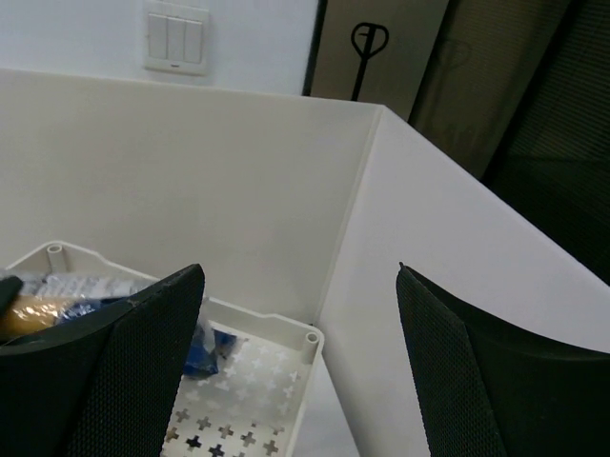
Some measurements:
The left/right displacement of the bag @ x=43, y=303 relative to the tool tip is 18.5 centimetres to the left.
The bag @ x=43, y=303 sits 26.1 centimetres from the camera.
